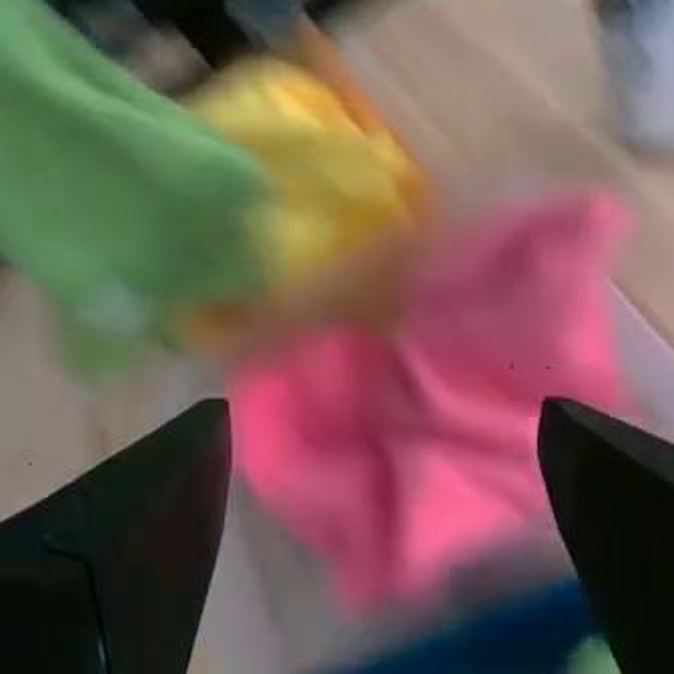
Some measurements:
**Question:** Would the green towel near (69, 165) mostly fit inside a crop of the image's right half?
**Answer:** No

**Question:** In photo terms, if a rope tied to the green towel near (69, 165) is pulled rightwards, does the green towel near (69, 165) move toward the centre or away from the centre?
**Answer:** Toward the centre

